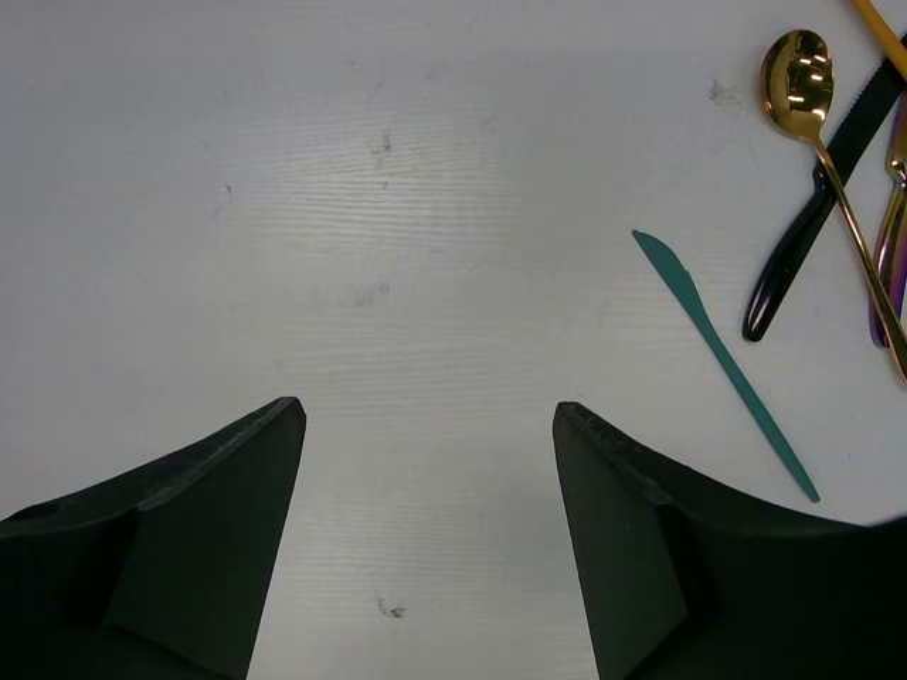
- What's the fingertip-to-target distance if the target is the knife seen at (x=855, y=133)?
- 31.6 cm, roughly.
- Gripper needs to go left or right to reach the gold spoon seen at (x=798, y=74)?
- Confirmed: right.
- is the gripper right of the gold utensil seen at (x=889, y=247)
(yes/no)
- No.
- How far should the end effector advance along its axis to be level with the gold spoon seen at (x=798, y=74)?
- About 21.7 cm.
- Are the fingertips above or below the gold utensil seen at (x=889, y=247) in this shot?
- In the shot, the fingertips are below the gold utensil seen at (x=889, y=247).
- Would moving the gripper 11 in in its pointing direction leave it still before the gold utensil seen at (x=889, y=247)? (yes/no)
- No.
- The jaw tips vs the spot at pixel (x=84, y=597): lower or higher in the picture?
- The jaw tips are higher in the picture.
